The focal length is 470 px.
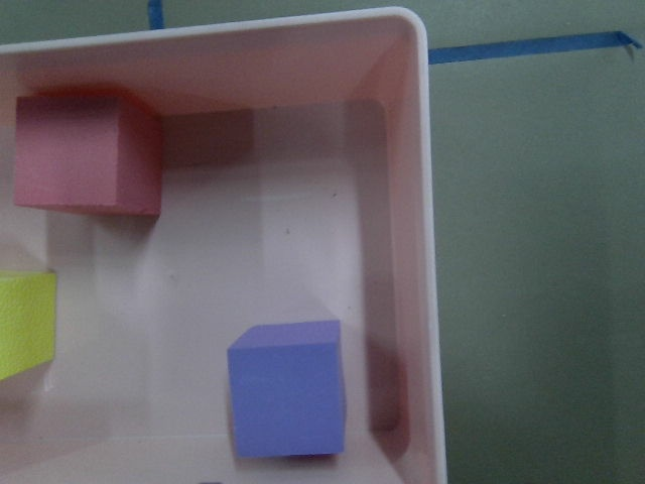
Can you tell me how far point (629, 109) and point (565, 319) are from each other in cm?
14.4

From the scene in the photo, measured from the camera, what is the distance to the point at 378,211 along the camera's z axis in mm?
312

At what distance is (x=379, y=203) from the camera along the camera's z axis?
312 millimetres

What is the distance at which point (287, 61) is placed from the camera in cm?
25.0

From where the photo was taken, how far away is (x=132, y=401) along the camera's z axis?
1.058ft

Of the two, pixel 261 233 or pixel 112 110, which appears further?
pixel 261 233

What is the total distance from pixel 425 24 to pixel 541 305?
20.2 cm

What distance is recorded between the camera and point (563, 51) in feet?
1.008

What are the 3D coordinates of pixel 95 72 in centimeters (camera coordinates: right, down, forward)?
(-12.3, -9.0, 25.0)

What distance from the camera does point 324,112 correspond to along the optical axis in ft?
1.029

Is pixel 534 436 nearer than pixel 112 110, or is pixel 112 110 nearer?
pixel 112 110

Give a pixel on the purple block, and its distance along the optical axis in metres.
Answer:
(286, 388), 0.255 metres

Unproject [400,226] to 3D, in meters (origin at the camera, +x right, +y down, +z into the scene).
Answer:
(0.046, -0.009, 0.282)

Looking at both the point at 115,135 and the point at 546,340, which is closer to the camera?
the point at 115,135

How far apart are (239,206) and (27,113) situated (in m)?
0.133

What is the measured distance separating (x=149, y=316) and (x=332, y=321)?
126 mm

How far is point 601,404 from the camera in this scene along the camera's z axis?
0.307 metres

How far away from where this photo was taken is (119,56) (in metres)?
0.235
